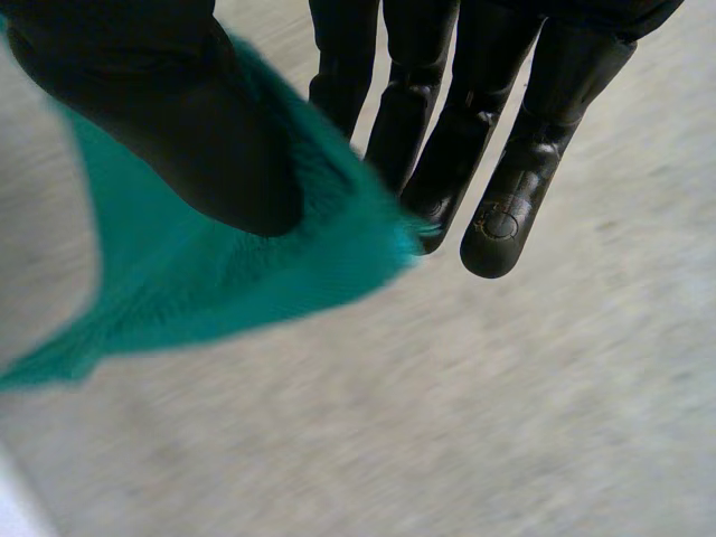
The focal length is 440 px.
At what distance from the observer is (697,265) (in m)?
0.685

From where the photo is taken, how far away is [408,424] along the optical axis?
1.970ft

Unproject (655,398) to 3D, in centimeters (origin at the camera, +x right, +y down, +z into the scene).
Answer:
(45.6, 20.3, 66.1)

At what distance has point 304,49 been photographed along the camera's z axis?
0.621 m

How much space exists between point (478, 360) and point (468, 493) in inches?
7.22

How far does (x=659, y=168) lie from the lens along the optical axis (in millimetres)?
683

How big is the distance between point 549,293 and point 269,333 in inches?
16.02

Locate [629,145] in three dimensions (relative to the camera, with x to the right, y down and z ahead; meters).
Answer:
(0.427, -0.184, 0.678)

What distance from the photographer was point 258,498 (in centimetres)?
56.5

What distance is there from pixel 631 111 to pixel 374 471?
0.663 meters

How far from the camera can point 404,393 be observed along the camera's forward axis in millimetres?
602

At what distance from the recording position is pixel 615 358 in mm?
655

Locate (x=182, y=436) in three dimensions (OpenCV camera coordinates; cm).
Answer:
(-21.8, 21.9, 55.8)

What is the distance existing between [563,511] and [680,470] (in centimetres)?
20.1

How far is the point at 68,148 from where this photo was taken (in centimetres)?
56.6

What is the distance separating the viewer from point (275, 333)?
22.99 inches

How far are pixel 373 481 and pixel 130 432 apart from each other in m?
0.319

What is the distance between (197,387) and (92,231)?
0.791ft
